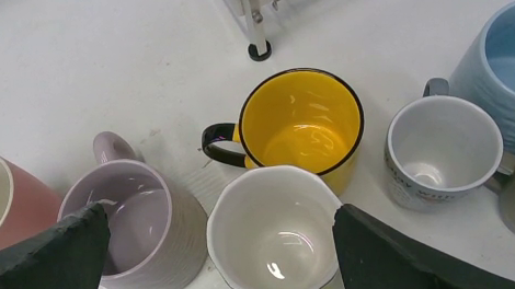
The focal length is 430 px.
(1) Which way should the grey-blue cup slide to get farther from the centre of the photo, right or left?
Solution: right
(2) Suppose the robot wants the grey-blue cup to leave its view as fast as possible. Should it rotate the camera left or right?
Solution: left
